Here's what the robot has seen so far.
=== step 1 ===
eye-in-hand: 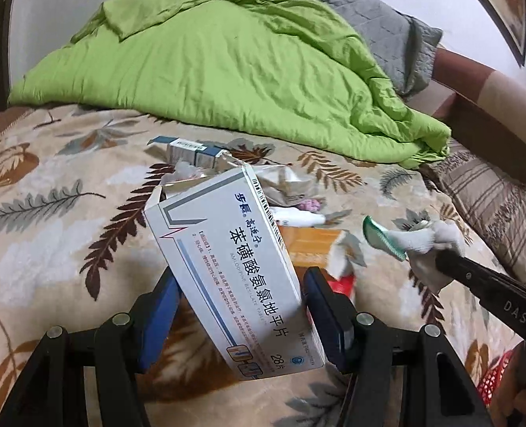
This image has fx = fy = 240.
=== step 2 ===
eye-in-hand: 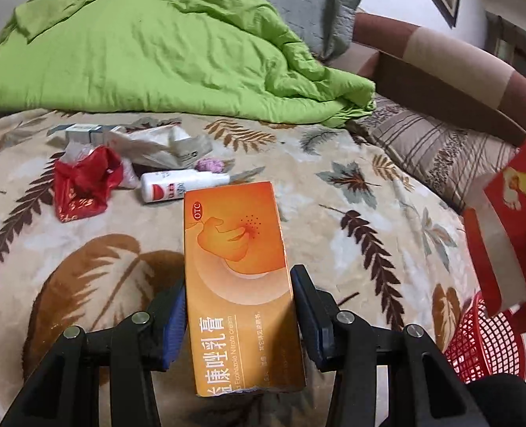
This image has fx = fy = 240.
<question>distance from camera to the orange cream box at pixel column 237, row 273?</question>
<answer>About 101 mm</answer>
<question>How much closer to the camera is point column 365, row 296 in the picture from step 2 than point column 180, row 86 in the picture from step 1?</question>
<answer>228 mm</answer>
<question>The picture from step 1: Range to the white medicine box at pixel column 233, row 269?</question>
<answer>About 97 mm</answer>
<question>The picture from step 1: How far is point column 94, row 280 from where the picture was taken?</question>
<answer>About 164 mm</answer>
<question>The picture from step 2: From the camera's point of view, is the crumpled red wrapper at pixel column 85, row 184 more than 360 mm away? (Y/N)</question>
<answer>N</answer>
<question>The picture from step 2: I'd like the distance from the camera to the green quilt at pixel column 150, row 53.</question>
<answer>About 418 mm</answer>
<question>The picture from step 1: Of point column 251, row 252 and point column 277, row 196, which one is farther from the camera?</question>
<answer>Point column 277, row 196</answer>
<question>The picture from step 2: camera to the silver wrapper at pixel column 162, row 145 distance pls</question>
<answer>About 229 mm</answer>
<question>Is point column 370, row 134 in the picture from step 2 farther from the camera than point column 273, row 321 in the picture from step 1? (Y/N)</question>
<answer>Y</answer>
